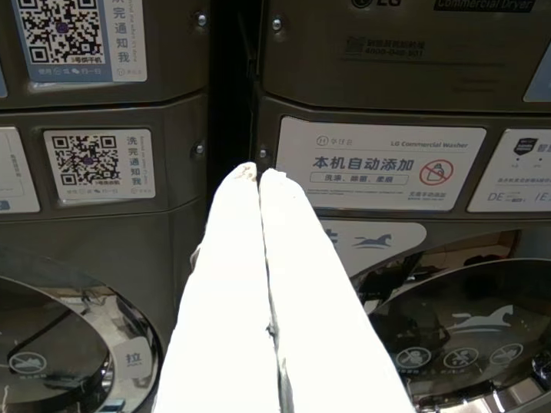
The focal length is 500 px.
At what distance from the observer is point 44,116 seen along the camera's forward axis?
0.427 meters

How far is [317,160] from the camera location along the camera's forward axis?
0.504m

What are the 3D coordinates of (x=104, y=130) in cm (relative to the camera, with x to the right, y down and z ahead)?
(-15.8, -7.0, 45.2)

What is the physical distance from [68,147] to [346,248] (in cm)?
32.3

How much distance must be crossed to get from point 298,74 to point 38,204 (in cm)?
28.5

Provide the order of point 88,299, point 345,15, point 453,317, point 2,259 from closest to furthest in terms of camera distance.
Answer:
point 345,15
point 2,259
point 88,299
point 453,317

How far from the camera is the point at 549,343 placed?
82.4 cm

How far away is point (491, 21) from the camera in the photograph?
423mm

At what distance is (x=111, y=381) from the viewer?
742mm

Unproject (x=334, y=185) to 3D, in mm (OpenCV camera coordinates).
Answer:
(58, -21, 527)

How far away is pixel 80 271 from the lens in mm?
575

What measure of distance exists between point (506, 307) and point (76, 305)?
1.920 feet

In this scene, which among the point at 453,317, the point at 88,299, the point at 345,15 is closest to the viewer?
the point at 345,15

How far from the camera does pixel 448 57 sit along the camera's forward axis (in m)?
0.441

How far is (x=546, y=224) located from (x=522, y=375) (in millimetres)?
392

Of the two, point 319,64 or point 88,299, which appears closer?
point 319,64

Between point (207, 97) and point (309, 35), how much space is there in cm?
11.9

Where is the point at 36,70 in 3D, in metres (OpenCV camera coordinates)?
(-0.198, -0.114, 0.400)

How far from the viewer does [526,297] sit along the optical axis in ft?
2.398

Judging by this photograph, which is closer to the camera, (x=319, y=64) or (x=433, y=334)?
(x=319, y=64)

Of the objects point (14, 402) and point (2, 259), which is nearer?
point (2, 259)

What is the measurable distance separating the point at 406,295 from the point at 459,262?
0.083 metres

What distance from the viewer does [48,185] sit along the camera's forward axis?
47.7 cm
